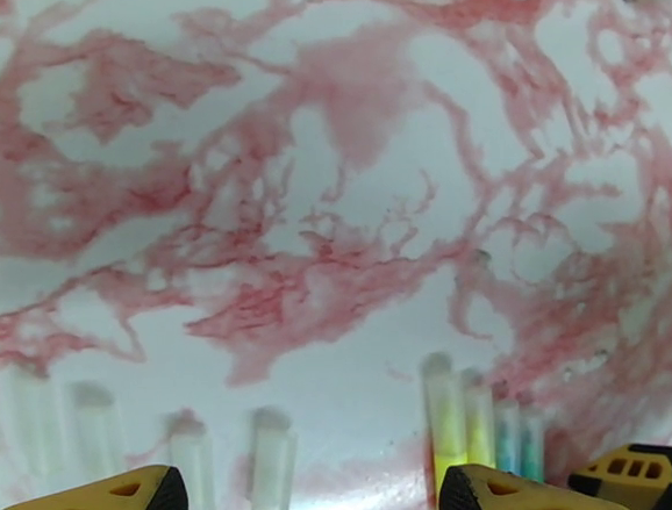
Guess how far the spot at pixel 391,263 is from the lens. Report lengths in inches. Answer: 7.9 in
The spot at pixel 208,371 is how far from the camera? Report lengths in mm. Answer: 176 mm
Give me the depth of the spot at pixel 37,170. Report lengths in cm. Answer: 15.6 cm
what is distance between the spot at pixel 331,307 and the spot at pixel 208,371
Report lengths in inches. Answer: 2.1 in
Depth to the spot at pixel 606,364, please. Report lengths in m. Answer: 0.246 m
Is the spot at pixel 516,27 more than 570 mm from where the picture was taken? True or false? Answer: false
